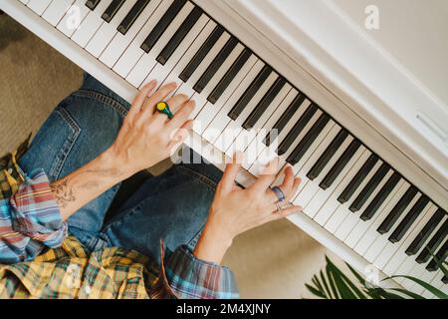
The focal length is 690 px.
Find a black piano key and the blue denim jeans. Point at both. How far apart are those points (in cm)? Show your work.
Black piano key: at (179, 35), depth ~ 103.4 cm
Blue denim jeans: at (145, 205), depth ~ 122.8 cm
Offset across the image ~ 27.9 cm
Depth offset = 122.8 - 103.4 = 19.4 cm
Total distance = sqrt(offset across the image**2 + depth offset**2) = sqrt(27.9**2 + 19.4**2) = 34.0 cm
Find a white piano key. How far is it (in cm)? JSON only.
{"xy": [208, 90], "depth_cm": 105.6}
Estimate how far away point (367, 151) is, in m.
1.099
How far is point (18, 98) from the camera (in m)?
1.368
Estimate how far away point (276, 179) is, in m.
1.105
